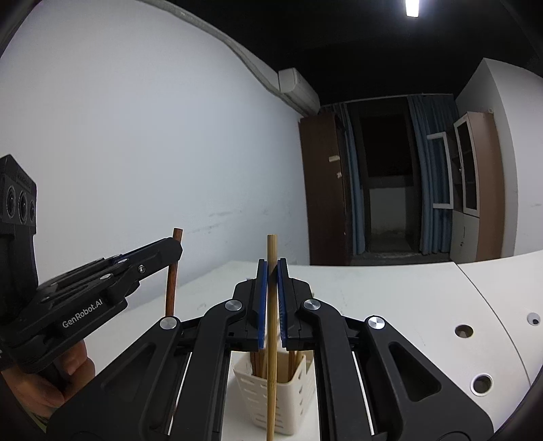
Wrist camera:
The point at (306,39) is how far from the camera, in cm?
161.0 centimetres.
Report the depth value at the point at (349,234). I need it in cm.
247.5 centimetres.
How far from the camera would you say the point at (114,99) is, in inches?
23.0 inches.
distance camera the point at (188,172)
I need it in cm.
98.1 centimetres.
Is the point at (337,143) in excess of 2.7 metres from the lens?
No.
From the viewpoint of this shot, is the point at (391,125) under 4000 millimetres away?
Yes.
